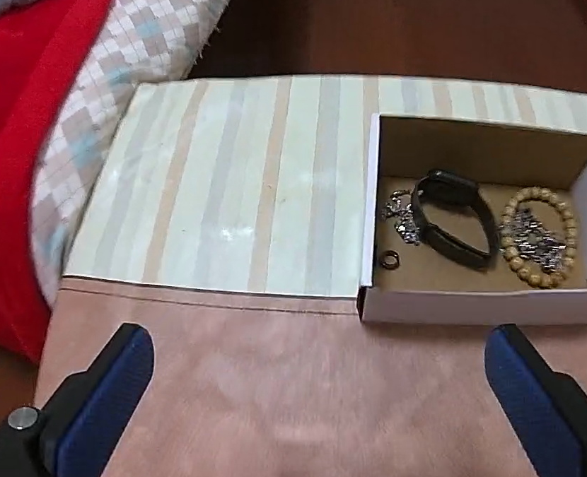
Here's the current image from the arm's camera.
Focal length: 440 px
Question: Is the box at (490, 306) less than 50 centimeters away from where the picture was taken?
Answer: Yes.

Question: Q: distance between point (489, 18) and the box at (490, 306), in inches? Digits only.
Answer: 47.1

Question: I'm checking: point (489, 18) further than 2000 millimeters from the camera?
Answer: No.

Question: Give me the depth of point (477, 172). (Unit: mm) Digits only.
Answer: 309

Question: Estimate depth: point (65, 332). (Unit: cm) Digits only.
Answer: 30.2

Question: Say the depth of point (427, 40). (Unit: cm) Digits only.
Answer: 104.9

